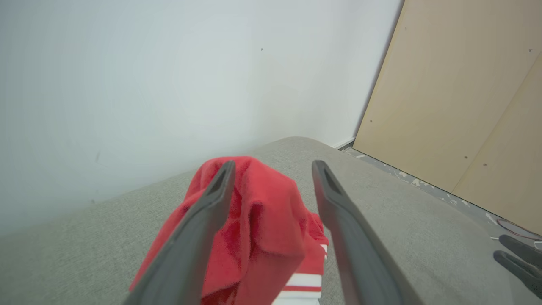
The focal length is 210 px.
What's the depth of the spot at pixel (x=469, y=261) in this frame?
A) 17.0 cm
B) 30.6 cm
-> B
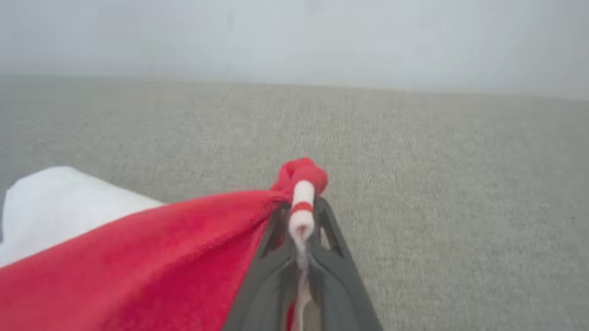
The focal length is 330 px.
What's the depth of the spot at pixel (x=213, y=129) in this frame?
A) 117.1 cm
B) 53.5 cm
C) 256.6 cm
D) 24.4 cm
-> D
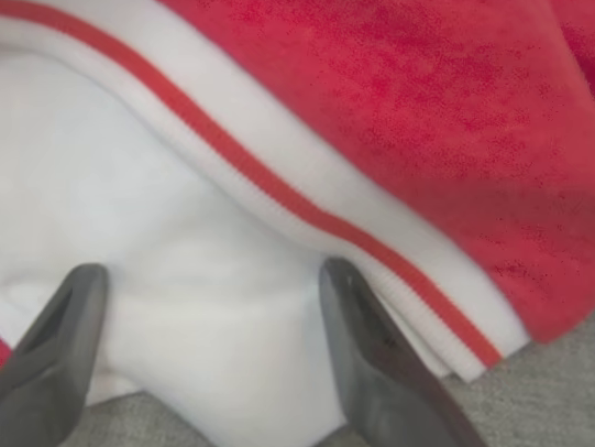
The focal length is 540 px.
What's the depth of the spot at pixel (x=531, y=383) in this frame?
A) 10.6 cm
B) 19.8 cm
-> A
